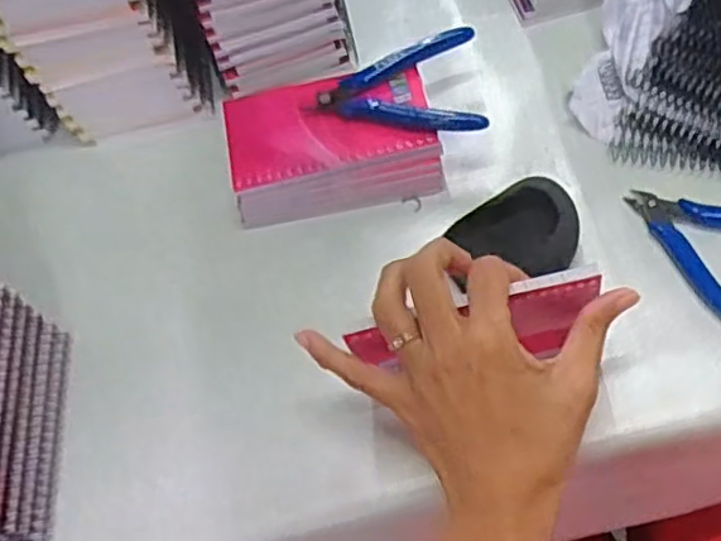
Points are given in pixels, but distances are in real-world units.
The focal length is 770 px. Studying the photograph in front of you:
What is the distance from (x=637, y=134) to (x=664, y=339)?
0.482ft

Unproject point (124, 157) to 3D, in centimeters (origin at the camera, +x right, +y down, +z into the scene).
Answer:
(-15.3, -7.5, 56.5)

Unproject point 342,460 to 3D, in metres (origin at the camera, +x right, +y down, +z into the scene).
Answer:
(-0.008, 0.104, 0.424)

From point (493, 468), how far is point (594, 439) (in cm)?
9.5

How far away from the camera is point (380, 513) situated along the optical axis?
40.7cm

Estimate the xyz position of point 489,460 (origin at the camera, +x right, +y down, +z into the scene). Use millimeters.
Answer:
(57, 84, 330)

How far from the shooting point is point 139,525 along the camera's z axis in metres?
0.43

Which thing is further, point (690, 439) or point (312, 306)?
point (312, 306)

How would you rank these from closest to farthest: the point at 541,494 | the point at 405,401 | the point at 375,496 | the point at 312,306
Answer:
the point at 541,494, the point at 405,401, the point at 375,496, the point at 312,306

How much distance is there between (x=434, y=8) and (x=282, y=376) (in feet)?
1.02

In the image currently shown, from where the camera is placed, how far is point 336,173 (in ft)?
1.61

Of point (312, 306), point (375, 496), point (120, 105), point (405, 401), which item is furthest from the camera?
point (120, 105)

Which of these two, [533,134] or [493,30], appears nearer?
[533,134]

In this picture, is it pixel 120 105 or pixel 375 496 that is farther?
pixel 120 105

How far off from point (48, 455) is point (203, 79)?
0.885ft

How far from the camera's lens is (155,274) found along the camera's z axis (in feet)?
1.68

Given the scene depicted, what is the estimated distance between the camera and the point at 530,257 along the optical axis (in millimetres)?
453

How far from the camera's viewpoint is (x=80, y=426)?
0.47 m

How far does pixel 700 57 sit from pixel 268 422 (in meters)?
0.37

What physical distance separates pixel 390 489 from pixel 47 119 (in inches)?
13.90

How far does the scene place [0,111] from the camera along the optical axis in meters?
0.56

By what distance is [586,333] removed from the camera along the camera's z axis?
359 mm

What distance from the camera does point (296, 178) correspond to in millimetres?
493
